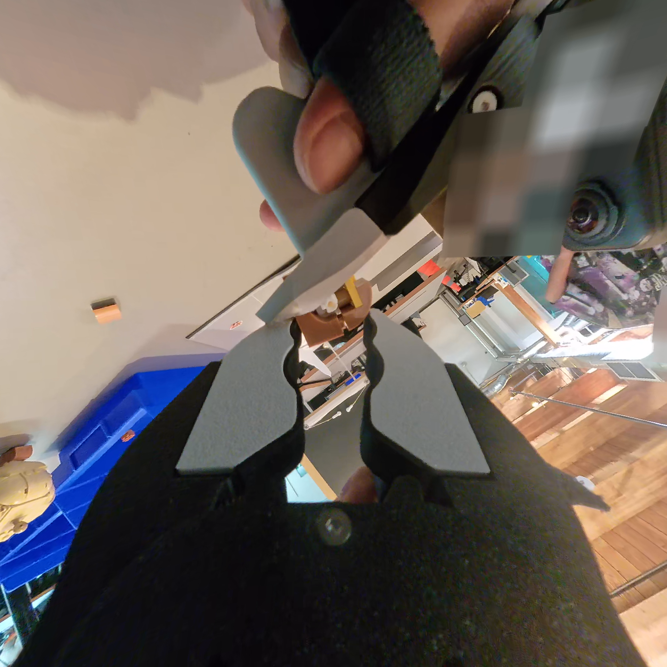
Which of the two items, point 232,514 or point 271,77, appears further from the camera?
point 271,77

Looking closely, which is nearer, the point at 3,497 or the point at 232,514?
the point at 232,514

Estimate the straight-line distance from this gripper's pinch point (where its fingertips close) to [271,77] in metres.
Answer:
0.151

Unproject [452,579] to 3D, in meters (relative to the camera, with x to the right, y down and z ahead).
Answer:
(0.019, 0.039, 0.044)

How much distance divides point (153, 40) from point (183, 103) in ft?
0.088

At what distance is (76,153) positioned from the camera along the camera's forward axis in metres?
0.143

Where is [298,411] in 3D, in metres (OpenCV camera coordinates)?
(-0.009, 0.021, 0.076)

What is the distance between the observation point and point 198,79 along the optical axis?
148mm

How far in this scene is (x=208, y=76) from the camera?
15.0 centimetres

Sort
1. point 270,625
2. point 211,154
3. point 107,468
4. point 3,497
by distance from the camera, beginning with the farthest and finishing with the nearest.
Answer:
point 107,468 > point 3,497 > point 211,154 > point 270,625

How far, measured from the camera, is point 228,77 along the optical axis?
155 mm

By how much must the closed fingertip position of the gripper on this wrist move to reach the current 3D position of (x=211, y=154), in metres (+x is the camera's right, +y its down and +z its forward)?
(-0.080, -0.108, 0.040)

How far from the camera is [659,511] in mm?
2572

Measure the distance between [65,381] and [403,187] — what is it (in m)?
0.357

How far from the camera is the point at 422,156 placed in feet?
0.246

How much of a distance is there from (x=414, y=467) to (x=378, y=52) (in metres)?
0.095

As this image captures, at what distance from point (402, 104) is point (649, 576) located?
12.159 ft

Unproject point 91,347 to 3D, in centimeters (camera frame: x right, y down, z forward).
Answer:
(-22.4, 1.3, 25.9)

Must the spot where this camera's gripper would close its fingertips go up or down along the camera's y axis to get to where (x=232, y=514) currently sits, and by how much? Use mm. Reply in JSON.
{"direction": "down", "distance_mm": 42}

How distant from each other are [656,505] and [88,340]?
4.355 m

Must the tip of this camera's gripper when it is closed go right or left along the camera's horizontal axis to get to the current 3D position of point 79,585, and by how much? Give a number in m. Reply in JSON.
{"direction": "left", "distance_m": 0.041}

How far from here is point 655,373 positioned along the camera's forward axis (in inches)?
125.52

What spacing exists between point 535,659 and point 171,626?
49 millimetres

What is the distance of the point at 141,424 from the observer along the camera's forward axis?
450 mm

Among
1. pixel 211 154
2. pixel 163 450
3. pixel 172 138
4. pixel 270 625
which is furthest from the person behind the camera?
pixel 211 154

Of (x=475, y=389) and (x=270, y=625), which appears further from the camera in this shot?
(x=475, y=389)

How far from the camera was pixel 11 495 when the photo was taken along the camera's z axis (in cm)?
27.0
